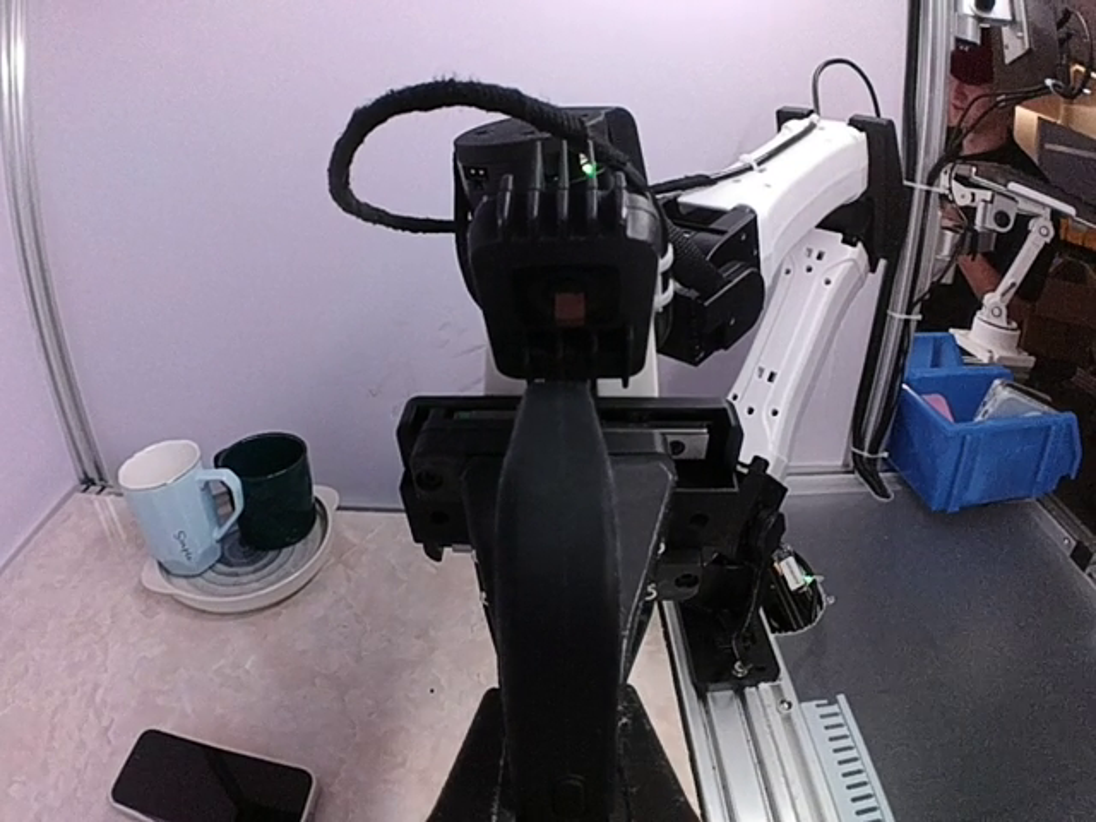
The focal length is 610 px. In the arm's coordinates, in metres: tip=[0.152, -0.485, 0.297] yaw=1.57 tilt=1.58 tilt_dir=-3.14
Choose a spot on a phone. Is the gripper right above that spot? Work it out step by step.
Phone: at (173, 780)
Where the gripper would land: (557, 711)
Offset right in the picture ≈ -0.254 m
Offset up in the picture ≈ 0.105 m (measured in the arm's xy plane; from this camera angle, the point appears below the landing spot)
Picture right, in the arm's axes = (cos(yaw), sin(yaw)) = (cos(1.57), sin(1.57)) = (0.001, 1.000)
Picture up, in the arm's axes = (-sin(yaw), cos(yaw)) = (-1.000, 0.001)
Move = offset right * picture right + offset up * picture up = -0.254 * (0.001, 1.000) + 0.105 * (-1.000, 0.001) = (-0.105, -0.254) m
Target = tip + move = (0.152, -0.485) + (-0.105, -0.254) = (0.047, -0.739) m
Length of the move = sqrt((-0.105)^2 + (-0.254)^2) = 0.275 m
Lined up (within 0.02 m)? 0.275 >= 0.02, so no
